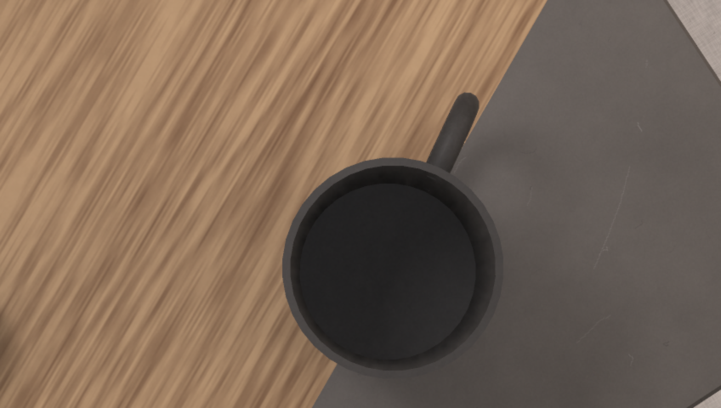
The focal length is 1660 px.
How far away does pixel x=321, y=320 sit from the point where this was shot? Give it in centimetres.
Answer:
The camera is 71.9 cm from pixel x=321, y=320.
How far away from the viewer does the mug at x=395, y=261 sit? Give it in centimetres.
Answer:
Approximately 72.1 cm.
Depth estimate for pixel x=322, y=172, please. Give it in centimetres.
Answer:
72.7 cm or so.
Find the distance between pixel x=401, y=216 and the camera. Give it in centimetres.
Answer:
That's 72.2 cm.
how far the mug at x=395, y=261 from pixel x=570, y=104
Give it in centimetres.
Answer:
Around 10.3 cm, point to point.
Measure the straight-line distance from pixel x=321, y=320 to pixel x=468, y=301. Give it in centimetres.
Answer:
Just about 6.4 cm.
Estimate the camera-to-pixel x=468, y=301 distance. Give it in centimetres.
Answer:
Pixel x=468, y=301 sits about 72.0 cm away.
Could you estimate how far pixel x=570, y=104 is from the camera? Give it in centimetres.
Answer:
Pixel x=570, y=104 sits about 72.9 cm away.
